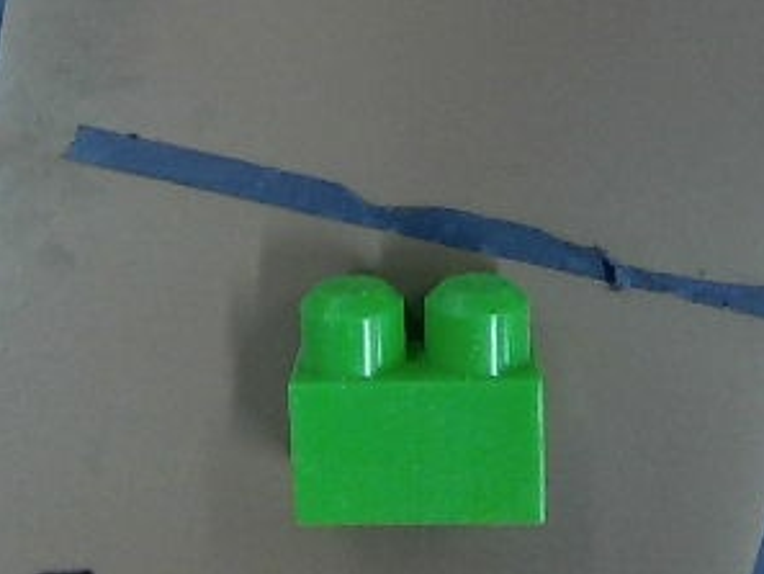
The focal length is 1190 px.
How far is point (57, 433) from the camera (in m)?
0.332
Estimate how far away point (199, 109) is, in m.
0.313
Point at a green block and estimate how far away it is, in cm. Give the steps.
Location: (405, 433)
Endpoints: (289, 400), (544, 400)
Size in the image = 544 - 289 = 255 px
True size ≈ 6.2 cm
Depth = focal length · true size / size in the image = 1190 · 6.2 / 255 = 28.9 cm
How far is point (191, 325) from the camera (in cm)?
32.4
